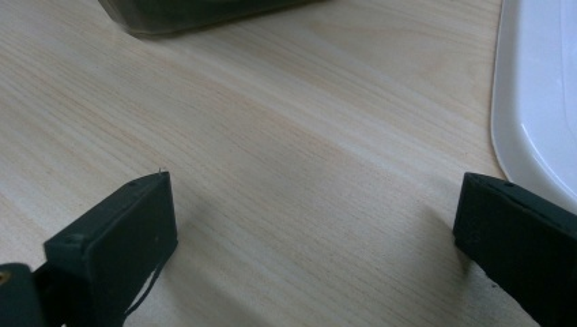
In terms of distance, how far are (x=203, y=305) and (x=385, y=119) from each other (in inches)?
3.68

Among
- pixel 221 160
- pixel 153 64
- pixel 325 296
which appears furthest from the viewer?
pixel 153 64

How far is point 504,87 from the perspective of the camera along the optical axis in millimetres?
119

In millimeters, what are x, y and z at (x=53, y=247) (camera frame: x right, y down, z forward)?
(-40, 14, 51)

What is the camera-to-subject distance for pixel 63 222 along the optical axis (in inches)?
3.91

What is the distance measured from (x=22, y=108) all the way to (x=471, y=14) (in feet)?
0.69

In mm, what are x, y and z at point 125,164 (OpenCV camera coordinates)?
(-60, 0, 110)

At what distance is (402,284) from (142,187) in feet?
0.26

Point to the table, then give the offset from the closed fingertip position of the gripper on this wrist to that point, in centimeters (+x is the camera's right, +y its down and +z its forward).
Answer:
(286,136), offset (-0.9, -1.7, 0.3)

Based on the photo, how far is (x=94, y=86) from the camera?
127 mm

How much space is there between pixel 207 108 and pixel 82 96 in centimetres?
5.5

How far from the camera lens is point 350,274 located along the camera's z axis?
9.2 centimetres

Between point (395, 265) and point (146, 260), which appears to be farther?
point (395, 265)

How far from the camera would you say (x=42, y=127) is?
117 millimetres

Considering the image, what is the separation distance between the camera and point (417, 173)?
108mm

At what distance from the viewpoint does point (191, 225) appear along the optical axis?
9.9 cm

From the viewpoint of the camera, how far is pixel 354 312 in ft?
0.29

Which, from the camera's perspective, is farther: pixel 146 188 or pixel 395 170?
pixel 395 170
